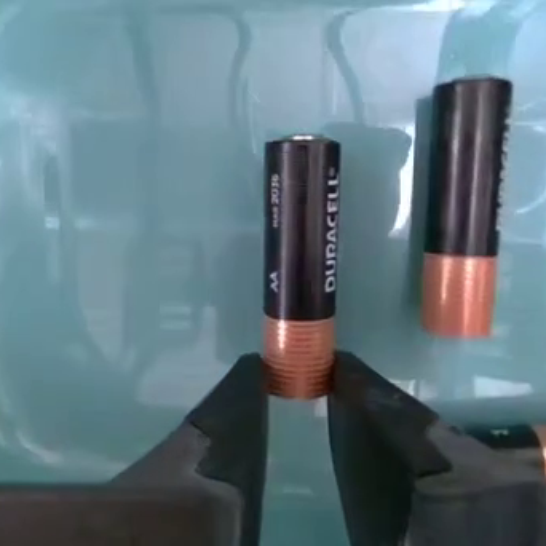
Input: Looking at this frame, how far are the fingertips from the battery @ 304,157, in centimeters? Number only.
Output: 4.7
